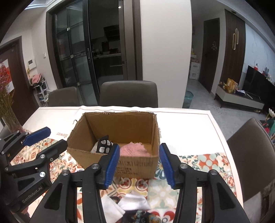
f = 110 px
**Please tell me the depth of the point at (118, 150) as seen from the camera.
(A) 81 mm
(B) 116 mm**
(B)

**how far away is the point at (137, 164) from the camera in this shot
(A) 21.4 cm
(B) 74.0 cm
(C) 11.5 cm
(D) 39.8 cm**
(A)

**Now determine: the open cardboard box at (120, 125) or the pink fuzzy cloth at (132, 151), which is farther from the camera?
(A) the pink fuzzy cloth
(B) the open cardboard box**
(B)

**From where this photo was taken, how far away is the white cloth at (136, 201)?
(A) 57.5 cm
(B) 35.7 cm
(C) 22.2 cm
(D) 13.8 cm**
(C)

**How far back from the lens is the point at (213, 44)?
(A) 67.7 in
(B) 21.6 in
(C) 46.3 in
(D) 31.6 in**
(A)

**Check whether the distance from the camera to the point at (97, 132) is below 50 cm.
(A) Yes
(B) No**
(A)

